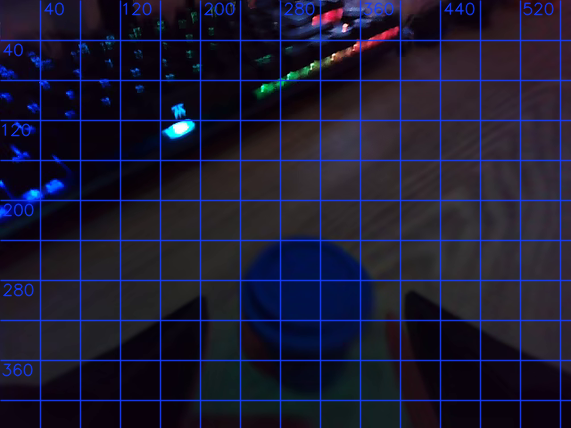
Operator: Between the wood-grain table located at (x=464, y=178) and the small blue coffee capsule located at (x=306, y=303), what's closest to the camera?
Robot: The small blue coffee capsule.
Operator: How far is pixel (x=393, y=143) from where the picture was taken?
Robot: 23.7 centimeters.
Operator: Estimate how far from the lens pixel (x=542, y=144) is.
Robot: 23.0 centimeters.
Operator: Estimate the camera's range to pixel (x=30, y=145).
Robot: 17.8 centimeters.
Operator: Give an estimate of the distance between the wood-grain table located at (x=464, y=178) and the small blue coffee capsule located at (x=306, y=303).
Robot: 14.1 centimeters.
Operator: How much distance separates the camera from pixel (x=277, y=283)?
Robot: 10.8 centimeters.
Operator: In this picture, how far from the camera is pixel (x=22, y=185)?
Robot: 16.6 centimeters.
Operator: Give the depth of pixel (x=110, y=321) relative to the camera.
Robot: 14.9 centimeters.
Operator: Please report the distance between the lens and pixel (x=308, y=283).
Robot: 10.8 centimeters.
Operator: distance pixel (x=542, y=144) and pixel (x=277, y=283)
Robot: 20.1 centimeters.
